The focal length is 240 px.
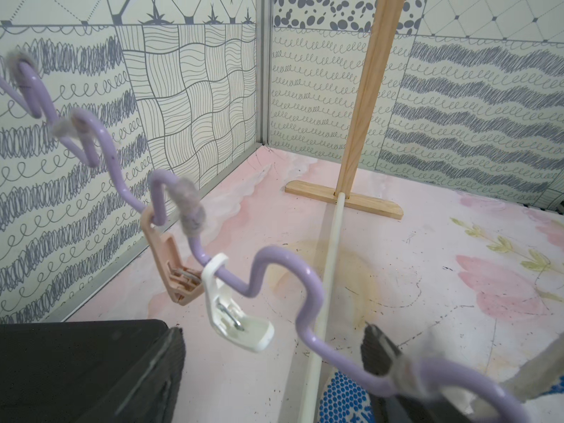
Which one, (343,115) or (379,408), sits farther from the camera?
(343,115)

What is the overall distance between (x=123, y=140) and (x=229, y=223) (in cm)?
19.1

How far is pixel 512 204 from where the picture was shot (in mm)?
507

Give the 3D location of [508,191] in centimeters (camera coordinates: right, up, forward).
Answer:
(53.0, 4.5, 57.8)

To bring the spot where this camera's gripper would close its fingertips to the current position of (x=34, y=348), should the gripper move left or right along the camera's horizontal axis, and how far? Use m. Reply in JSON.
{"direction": "left", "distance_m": 0.196}

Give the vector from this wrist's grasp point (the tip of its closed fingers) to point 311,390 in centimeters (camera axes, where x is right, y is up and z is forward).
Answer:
(3.0, -10.3, 12.4)

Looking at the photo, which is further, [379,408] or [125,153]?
[125,153]

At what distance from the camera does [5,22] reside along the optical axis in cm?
18.8

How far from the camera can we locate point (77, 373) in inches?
6.93

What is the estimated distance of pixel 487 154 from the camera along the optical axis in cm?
55.2

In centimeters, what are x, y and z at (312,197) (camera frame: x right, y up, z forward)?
(5.9, 2.7, 47.7)

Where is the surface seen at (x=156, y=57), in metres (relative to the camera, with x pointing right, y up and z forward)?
(-0.180, 0.207, 0.328)

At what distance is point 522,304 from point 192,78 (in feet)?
1.913

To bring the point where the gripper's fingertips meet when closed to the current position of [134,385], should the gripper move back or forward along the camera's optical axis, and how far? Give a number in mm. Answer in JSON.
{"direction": "back", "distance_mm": 31}

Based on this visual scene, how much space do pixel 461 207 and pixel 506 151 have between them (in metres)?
0.182

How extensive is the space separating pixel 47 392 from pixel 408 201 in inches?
21.92

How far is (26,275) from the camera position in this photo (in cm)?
25.0

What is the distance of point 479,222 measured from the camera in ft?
1.498

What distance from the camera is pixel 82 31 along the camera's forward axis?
0.787 feet

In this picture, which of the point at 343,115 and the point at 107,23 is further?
the point at 343,115

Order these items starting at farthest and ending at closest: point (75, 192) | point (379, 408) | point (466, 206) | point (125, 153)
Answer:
point (466, 206), point (125, 153), point (75, 192), point (379, 408)

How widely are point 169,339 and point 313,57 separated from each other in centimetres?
63.7

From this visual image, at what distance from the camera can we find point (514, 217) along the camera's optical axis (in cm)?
47.7

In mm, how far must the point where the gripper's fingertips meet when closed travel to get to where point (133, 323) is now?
174

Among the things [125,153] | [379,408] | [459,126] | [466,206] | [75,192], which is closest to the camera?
[379,408]

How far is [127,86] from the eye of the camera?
300 millimetres

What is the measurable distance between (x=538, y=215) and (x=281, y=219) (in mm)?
505
